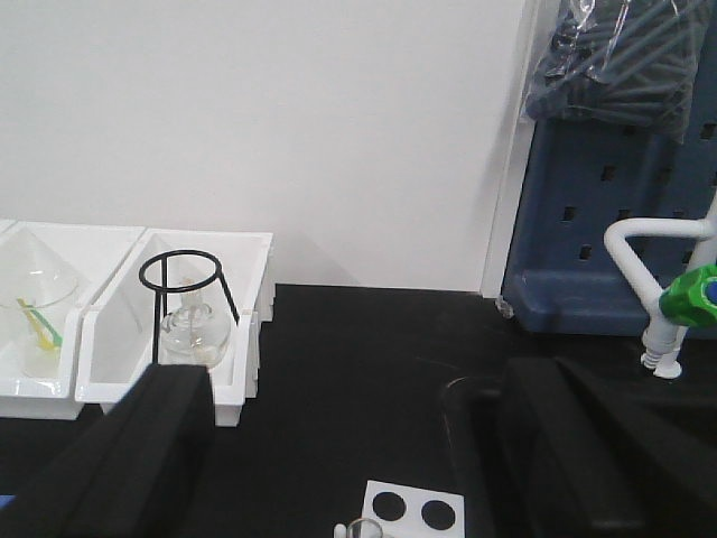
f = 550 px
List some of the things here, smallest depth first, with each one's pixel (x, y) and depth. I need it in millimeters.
green plastic object: [689, 300], 392 mm
white metal pipe: [648, 289], 469 mm
black ring stand: [160, 291], 539 mm
clear plastic bag: [618, 62], 557 mm
white storage bin: [117, 342], 567 mm
clear glass flask: [196, 333], 590 mm
blue plastic crate: [582, 178], 682 mm
white storage bin: [50, 272], 686 mm

